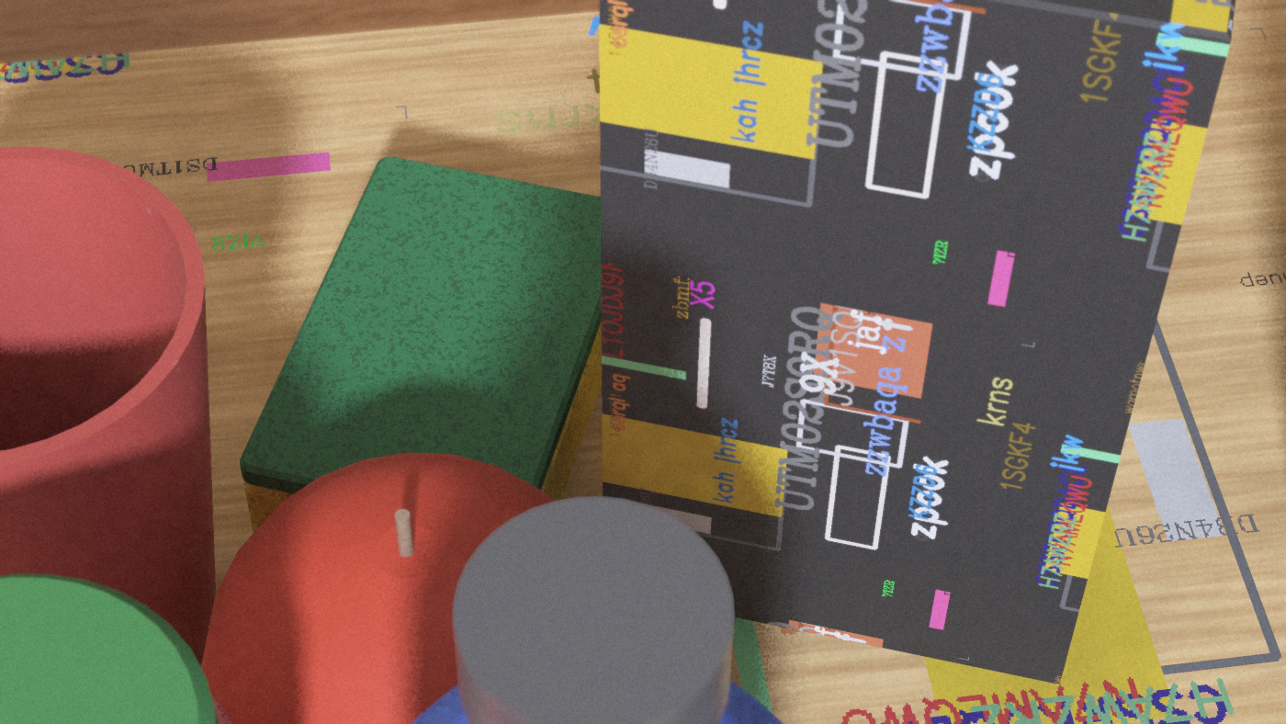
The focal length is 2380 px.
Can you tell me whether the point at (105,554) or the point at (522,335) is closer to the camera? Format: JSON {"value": "point at (105,554)"}
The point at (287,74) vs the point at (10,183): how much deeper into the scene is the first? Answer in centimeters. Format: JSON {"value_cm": 15.5}
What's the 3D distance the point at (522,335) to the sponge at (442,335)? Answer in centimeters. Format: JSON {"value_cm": 1.6}
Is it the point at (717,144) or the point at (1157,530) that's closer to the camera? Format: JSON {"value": "point at (717,144)"}
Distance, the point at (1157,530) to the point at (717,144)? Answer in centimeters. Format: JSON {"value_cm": 16.3}
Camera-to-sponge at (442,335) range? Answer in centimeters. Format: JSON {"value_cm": 48.5}
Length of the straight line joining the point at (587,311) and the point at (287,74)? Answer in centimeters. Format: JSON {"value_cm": 12.7}
